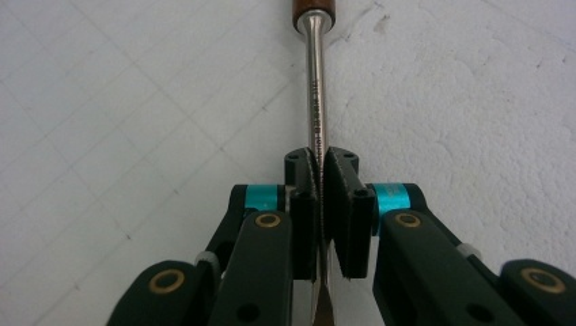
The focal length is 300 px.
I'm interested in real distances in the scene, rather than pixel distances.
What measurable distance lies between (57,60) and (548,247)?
21.1 cm

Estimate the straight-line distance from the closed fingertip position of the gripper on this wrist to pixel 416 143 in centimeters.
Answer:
4.3

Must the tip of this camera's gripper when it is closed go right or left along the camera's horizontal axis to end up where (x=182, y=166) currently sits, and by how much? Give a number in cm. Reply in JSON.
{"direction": "left", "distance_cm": 5.0}

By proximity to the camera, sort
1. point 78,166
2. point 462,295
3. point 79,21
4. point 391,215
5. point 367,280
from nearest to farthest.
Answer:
point 462,295
point 391,215
point 367,280
point 78,166
point 79,21

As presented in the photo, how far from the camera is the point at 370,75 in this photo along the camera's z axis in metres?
0.122

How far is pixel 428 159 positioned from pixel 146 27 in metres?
0.136

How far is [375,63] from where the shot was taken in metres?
0.124

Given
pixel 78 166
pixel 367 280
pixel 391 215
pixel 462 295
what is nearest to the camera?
pixel 462 295

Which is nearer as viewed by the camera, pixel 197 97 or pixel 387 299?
pixel 387 299

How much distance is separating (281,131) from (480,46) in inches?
3.58

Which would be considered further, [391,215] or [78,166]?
[78,166]

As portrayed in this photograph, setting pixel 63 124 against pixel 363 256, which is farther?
pixel 63 124

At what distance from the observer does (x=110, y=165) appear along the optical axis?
118 mm

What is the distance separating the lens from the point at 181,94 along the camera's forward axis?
125 mm

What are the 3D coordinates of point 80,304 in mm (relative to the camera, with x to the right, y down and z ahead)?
(-73, 50, 104)

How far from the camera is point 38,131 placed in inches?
4.90

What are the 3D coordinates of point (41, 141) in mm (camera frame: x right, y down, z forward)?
(-104, -9, 123)

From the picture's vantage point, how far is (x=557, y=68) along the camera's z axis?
0.118m

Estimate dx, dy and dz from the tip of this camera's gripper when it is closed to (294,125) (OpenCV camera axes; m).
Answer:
(-0.006, -0.021, 0.006)

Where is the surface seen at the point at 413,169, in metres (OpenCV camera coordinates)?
(0.047, 0.002, 0.110)

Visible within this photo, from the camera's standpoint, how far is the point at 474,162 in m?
0.110

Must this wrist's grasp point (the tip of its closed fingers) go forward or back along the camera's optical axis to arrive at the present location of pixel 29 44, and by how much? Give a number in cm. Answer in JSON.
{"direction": "forward", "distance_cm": 2.6}

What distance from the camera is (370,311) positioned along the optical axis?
97 mm

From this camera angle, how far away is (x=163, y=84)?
0.127 metres

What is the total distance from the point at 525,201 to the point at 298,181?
8.6 centimetres

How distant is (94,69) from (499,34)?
0.177 meters

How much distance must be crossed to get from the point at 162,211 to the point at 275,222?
2.49 inches
